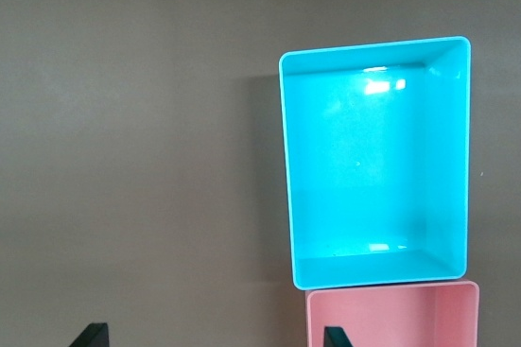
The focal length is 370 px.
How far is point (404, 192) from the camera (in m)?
0.587
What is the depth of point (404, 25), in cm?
54.6
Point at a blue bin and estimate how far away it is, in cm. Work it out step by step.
Pixel: (376, 113)
Endpoints: (287, 169), (467, 157)
Size in the image = √((467 − 287)² + (169 − 157)²) = 180 px
True size ≈ 25.1 cm
Depth = focal length × true size / size in the image = 370 × 25.1 / 180 = 51.6 cm
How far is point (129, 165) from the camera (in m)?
0.593
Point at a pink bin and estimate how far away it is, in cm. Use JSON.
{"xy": [409, 331], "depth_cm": 62.5}
